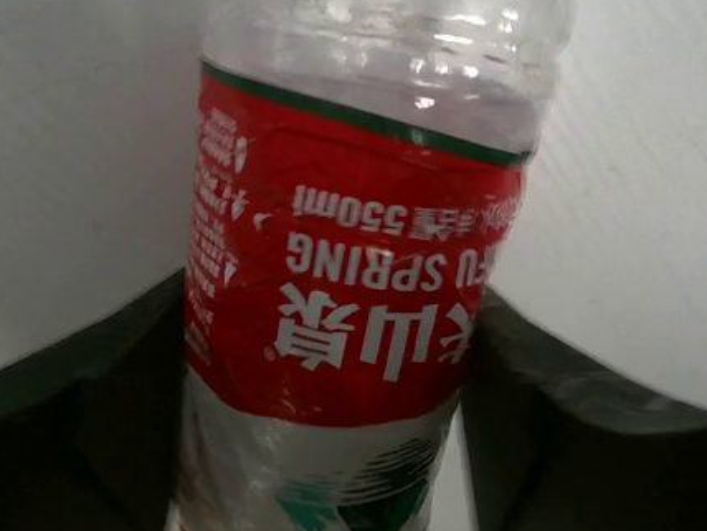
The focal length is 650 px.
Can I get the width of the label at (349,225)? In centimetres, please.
I'd estimate 4.9 centimetres.

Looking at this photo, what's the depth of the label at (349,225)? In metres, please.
The depth is 0.095 metres.

